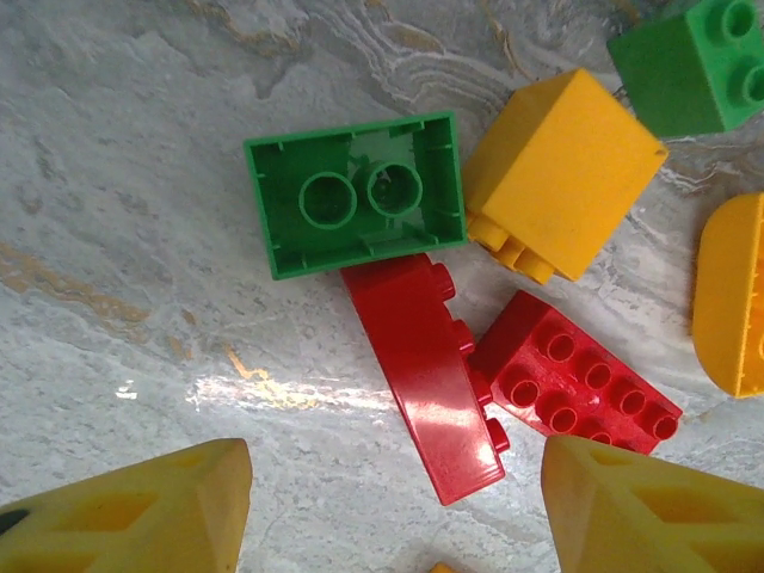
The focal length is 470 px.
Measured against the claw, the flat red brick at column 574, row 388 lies right.
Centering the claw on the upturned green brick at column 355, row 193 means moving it 0.9 cm to the left and 4.4 cm up.
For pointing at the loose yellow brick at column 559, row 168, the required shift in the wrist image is up.
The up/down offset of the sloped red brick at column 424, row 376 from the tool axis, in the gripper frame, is 0.3 cm up.
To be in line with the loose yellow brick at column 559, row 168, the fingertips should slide 3.7 cm to the right.
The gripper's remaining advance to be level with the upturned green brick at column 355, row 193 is 3.9 cm.
